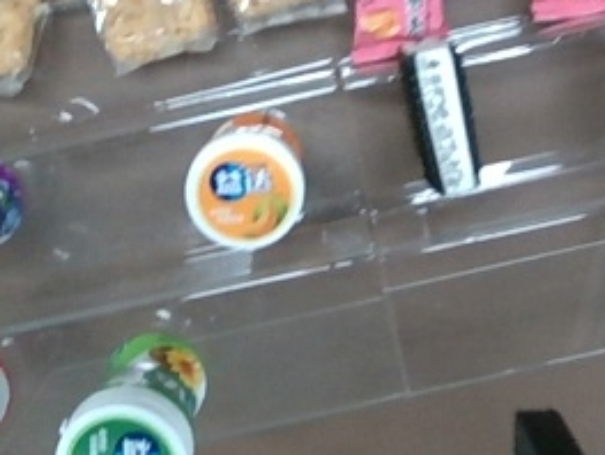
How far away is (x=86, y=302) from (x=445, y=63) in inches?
12.16

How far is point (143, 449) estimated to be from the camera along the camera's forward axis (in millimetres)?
372

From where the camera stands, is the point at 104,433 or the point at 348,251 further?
the point at 348,251

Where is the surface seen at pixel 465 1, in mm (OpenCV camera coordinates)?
(104, -144, 550)

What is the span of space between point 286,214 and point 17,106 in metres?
0.248

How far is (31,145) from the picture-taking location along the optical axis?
0.577 metres

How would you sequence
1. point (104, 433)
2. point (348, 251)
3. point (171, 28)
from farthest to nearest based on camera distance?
point (348, 251) > point (171, 28) > point (104, 433)

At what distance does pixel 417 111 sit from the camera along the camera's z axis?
431mm

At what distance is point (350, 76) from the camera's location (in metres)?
0.558

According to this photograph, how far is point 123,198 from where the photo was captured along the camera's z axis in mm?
585

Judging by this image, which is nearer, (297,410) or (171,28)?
(171,28)

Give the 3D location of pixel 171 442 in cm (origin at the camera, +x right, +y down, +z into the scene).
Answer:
(-5.3, 8.6, 37.1)

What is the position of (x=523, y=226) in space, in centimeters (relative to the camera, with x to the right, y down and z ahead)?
(14.5, -0.2, 58.6)

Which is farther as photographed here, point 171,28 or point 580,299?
point 580,299

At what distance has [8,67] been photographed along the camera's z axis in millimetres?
509

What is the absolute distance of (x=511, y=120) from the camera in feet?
1.866

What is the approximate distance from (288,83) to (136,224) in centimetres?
13.7

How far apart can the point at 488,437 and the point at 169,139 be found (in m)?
0.297

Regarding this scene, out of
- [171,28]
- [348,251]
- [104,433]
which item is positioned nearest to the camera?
[104,433]

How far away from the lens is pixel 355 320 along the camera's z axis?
0.605 metres

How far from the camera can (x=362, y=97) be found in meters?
0.565

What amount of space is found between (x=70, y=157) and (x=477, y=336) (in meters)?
0.295

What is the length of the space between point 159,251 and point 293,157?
8.33 inches
